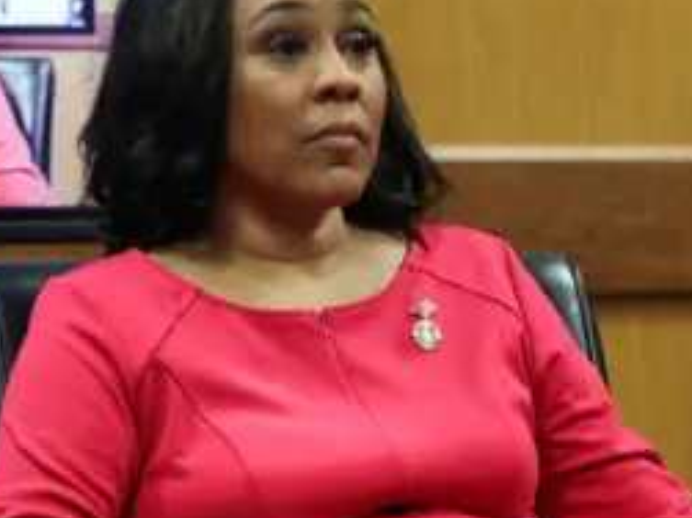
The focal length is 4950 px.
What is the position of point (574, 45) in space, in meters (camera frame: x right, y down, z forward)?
(0.31, -0.29, 6.62)

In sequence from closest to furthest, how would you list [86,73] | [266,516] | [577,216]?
[266,516] → [86,73] → [577,216]

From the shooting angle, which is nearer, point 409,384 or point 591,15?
point 409,384

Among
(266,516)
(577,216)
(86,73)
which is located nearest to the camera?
(266,516)

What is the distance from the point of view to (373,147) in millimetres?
4205

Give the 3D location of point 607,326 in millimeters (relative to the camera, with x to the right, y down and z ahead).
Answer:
(348, 90, 6586)

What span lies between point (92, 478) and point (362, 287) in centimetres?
44

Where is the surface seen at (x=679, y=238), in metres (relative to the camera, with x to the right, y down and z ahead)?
(0.45, -0.03, 6.62)

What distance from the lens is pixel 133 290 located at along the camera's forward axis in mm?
4042

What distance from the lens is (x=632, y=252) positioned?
6.60 m

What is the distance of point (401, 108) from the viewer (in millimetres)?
4446

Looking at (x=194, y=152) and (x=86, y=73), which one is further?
(x=86, y=73)

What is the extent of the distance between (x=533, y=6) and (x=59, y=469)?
2861mm

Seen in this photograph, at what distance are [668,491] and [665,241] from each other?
2.42 metres

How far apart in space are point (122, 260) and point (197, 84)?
0.19 m

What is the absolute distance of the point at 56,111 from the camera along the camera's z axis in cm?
537

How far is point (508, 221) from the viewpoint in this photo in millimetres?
6518

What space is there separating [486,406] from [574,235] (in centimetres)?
251

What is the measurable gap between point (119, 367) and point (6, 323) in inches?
10.3

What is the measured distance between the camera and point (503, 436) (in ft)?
13.2

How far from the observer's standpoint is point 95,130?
4394 millimetres

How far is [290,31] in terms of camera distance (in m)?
4.21
